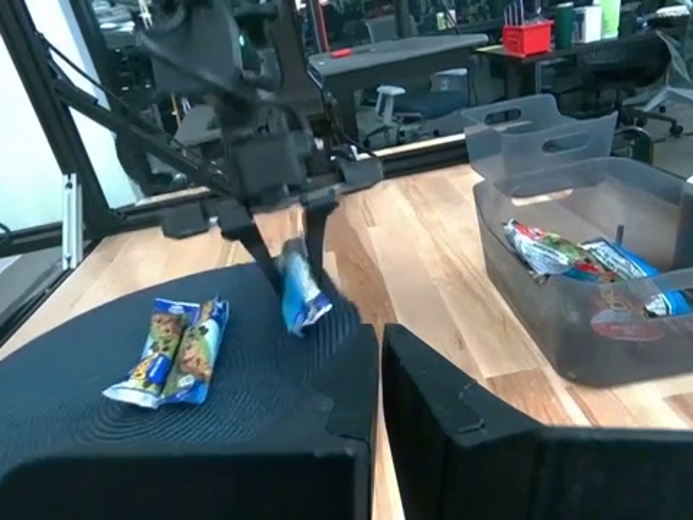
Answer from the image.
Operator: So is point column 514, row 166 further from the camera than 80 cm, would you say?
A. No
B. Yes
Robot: A.
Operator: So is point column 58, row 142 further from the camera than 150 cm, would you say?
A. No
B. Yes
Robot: A.
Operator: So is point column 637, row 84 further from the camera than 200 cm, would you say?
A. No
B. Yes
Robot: B.
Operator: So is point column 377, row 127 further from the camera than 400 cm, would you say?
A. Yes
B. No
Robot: B.
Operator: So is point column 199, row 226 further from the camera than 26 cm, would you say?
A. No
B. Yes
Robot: B.
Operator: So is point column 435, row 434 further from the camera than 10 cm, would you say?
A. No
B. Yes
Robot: A.
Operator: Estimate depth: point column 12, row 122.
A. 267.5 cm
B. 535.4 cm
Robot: A.
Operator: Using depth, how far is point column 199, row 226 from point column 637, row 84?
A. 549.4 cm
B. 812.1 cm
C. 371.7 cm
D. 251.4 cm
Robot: C.
